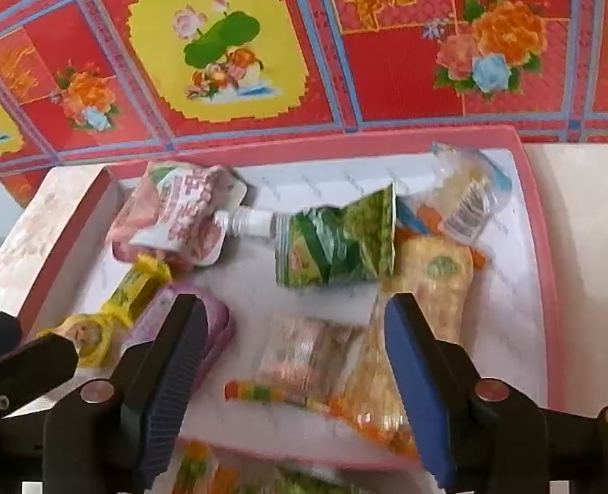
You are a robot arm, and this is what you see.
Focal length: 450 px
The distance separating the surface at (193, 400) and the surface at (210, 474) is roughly 6.2 cm.
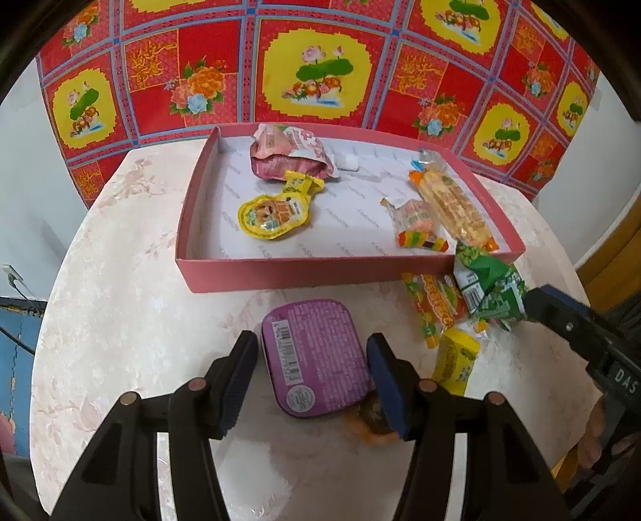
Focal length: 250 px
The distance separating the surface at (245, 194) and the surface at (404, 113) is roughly 22.2 cm.
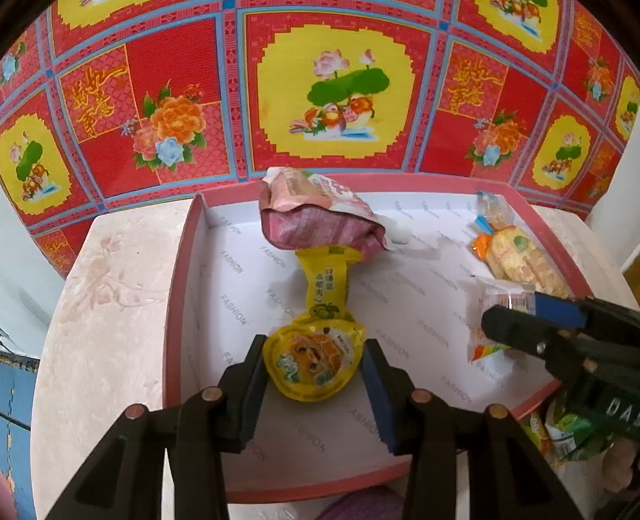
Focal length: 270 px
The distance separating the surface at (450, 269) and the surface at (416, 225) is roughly 4.6 cm.
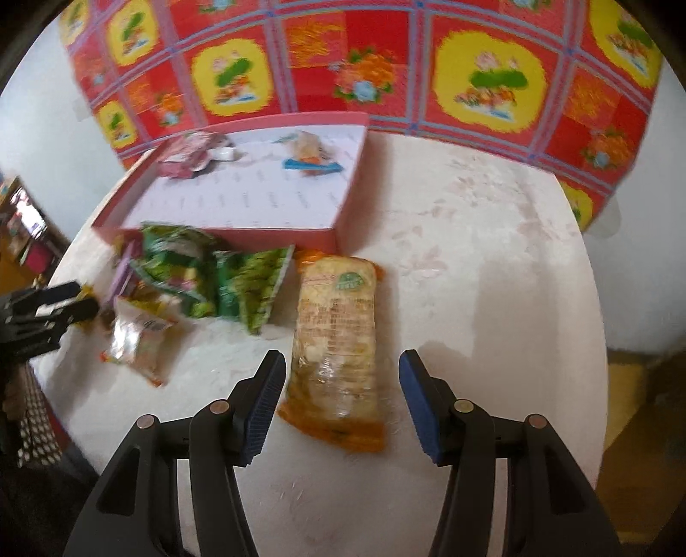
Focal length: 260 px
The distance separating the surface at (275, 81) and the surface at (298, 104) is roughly 4.3 cm.
